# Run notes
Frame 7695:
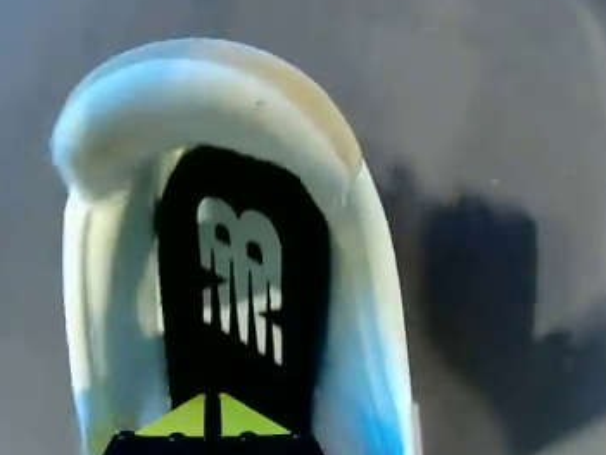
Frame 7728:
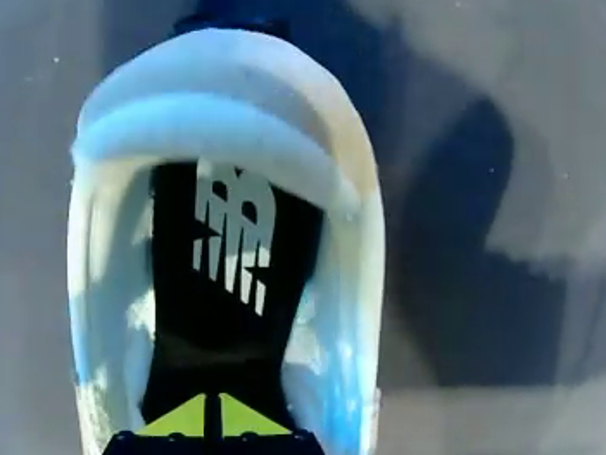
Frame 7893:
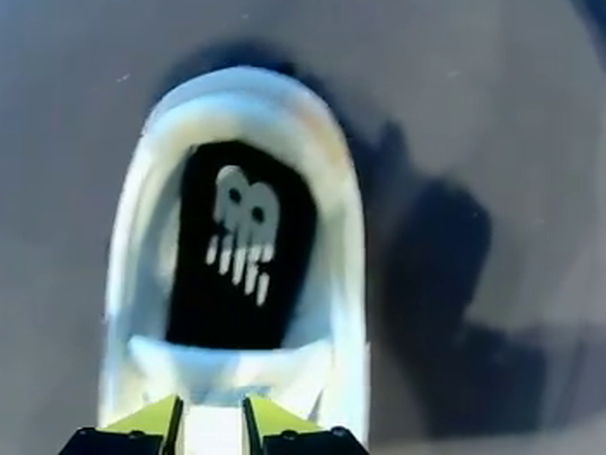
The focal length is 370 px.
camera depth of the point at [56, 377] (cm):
19.7
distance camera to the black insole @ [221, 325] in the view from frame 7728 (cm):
13.0
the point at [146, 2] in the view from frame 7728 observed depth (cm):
13.4
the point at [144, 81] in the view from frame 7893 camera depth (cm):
18.2
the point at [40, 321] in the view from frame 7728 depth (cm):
16.7
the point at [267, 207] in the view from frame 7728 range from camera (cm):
12.2
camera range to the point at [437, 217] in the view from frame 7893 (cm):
21.2
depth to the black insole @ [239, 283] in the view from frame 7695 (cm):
12.1
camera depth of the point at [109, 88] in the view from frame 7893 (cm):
18.0
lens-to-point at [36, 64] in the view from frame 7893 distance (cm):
17.0
